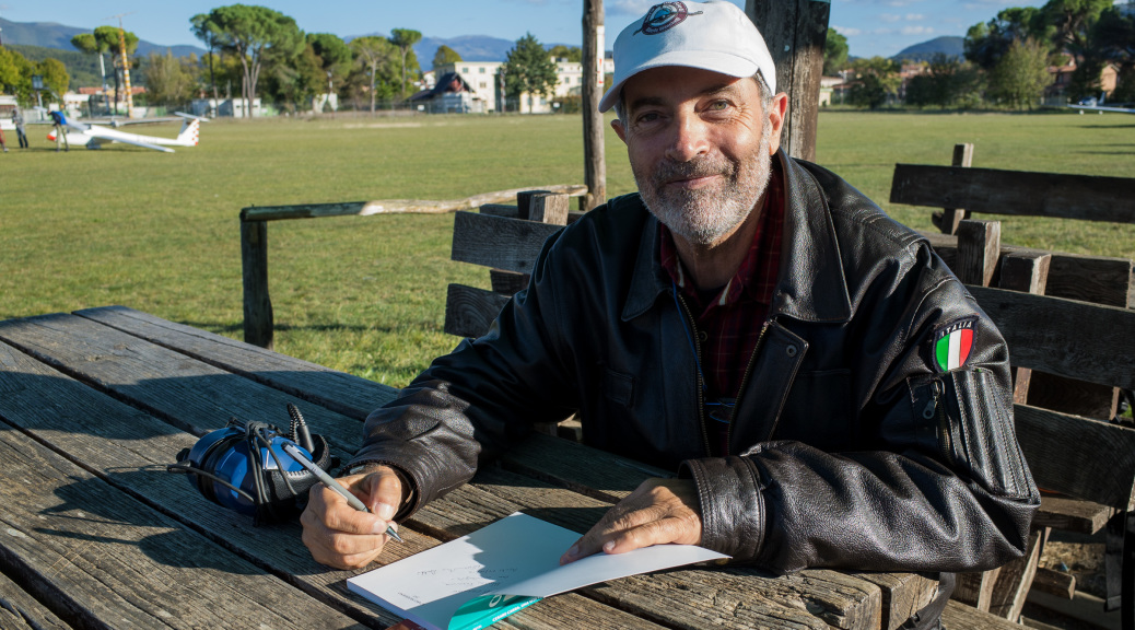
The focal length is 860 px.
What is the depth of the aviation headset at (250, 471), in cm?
168.9
